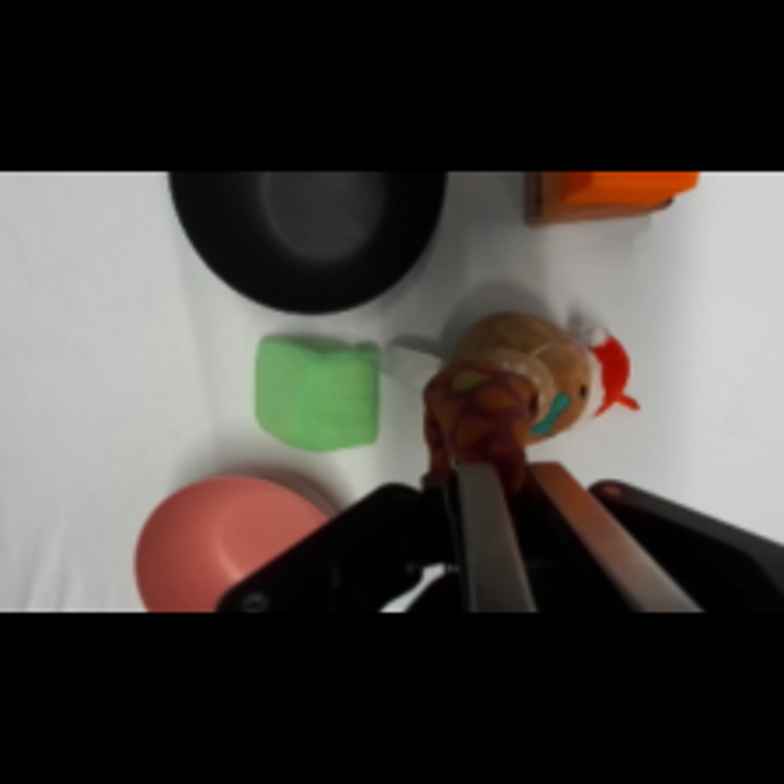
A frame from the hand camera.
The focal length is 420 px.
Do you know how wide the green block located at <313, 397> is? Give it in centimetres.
9.5 centimetres
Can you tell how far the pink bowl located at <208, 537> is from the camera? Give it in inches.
14.9 inches
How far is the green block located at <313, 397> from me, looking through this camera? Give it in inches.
12.3 inches
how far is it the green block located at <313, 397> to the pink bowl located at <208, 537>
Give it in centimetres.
17.9 centimetres
